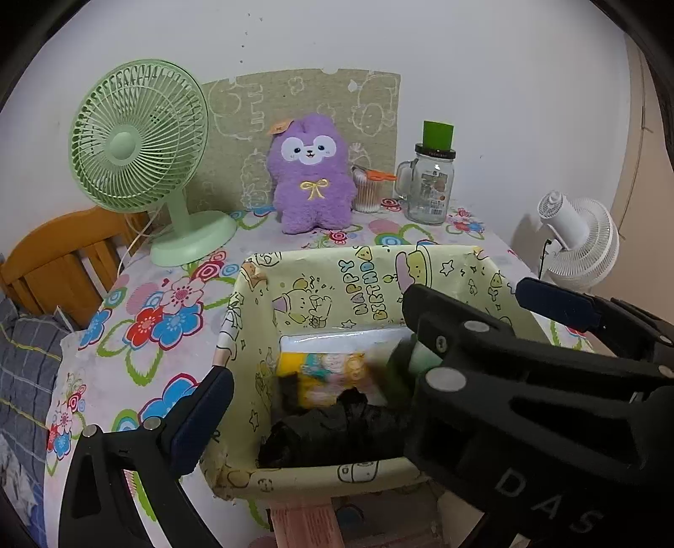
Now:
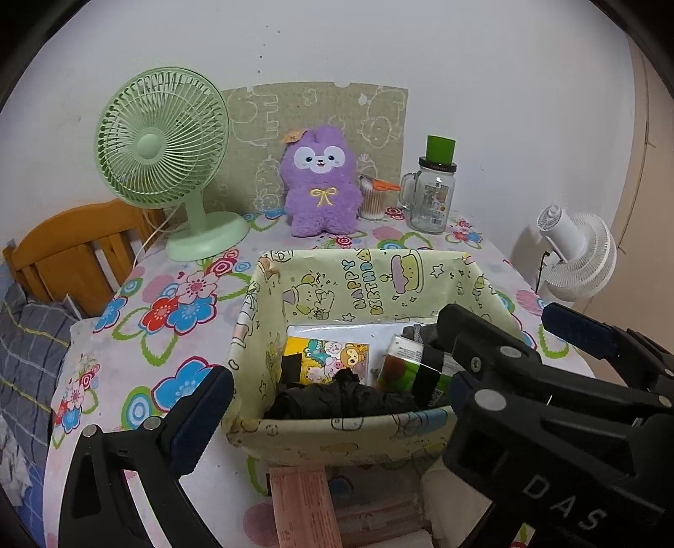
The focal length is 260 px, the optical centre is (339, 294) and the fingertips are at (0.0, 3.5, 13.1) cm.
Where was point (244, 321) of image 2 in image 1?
[225, 343]
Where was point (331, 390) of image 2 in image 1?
[335, 416]
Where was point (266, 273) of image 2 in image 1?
[251, 281]
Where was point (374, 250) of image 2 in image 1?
[375, 248]
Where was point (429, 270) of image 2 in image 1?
[437, 268]
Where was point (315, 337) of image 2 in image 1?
[312, 350]
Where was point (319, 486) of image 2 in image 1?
[327, 522]
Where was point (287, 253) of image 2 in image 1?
[274, 255]
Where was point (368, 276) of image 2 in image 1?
[370, 278]
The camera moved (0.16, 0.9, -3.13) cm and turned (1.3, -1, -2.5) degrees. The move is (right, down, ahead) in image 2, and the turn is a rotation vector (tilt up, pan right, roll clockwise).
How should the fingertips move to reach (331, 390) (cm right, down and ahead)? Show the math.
Match in image 1: (335, 416)
Lens distortion: too large to triangulate
Estimated depth ≈ 16.9 cm
Right of the camera ≈ -0.6 cm
Down from the camera ≈ 6.6 cm
From the fingertips = (right, down, depth) − fingertips = (-0.6, 6.6, 16.9) − (0.0, 3.5, 13.1) = (-0.6, 3.1, 3.8) cm
Would the fingertips close on that exact spot? no
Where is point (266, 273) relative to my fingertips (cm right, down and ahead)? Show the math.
Match in image 1: (251, 281)
Lens distortion: small
Without the rotation = (251, 281) rotated by (-1.3, 1, 2.5) degrees = (257, 283)
Disparity in y = 283 − 273 = 10 px
Pixels from centre = 283 − 294 = -11 px
Depth = (focal length × move down − pixels from centre × move ahead) ÷ disparity = (260 × 0.9 − (-11) × (-3.13)) ÷ 10 = (234 − 34.43) ÷ 10 = 199.57 ÷ 10 = 20.0 cm
Right of the camera ≈ -5.8 cm
Down from the camera ≈ -1.6 cm
From the fingertips = (right, down, depth) − fingertips = (-5.8, -1.6, 20.0) − (0.0, 3.5, 13.1) = (-5.8, -5.1, 6.9) cm
Would the fingertips close on that exact spot? no
